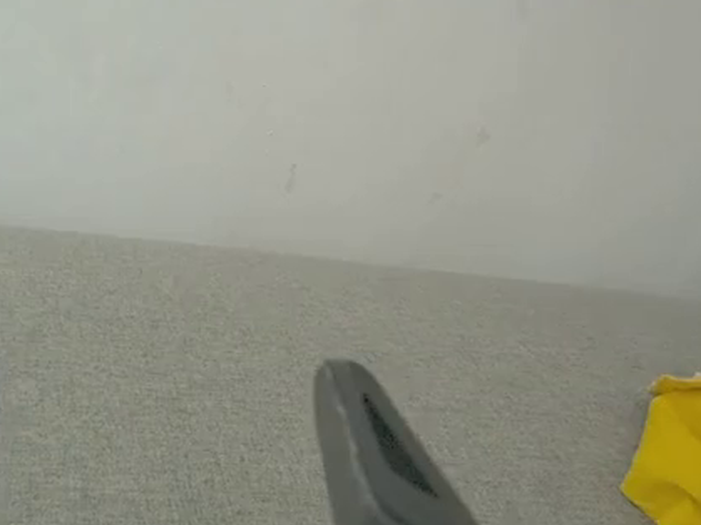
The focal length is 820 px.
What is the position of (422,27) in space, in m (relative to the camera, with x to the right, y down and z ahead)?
(0.043, -0.148, 0.543)

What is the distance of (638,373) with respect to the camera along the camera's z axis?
409 mm

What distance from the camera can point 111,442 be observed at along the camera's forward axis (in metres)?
0.26

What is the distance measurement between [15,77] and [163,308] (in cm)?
23.0

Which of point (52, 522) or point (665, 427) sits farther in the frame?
point (665, 427)

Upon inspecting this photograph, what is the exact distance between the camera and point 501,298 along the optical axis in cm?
45.2

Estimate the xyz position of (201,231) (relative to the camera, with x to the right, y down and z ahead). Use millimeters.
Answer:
(-104, -22, 575)

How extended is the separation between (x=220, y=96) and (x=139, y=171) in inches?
2.91

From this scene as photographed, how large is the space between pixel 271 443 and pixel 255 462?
12mm

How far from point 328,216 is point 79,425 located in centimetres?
35.1

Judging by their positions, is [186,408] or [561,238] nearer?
[186,408]

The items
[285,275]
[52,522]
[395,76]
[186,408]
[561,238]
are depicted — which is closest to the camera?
[52,522]

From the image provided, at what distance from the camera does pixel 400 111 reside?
1.866 ft

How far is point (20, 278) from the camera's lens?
34.4cm

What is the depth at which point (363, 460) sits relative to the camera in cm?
9.0

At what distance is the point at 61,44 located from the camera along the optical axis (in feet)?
1.60

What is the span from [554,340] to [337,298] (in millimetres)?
104

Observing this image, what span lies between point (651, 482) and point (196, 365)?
16.2 cm

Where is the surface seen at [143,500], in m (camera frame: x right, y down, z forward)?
(-0.061, 0.072, 0.241)

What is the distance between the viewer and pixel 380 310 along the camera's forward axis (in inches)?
15.87

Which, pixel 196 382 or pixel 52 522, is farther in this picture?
pixel 196 382

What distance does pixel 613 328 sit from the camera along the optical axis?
45.2 centimetres

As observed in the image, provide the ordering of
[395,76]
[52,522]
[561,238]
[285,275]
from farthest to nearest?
[561,238] > [395,76] > [285,275] > [52,522]
